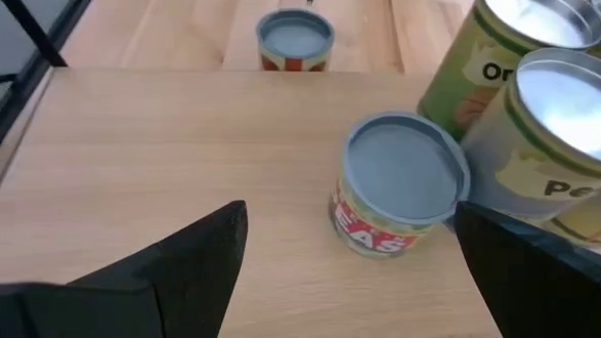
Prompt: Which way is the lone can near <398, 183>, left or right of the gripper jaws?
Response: Easy: right.

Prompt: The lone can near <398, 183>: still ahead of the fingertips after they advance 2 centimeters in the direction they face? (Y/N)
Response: Y

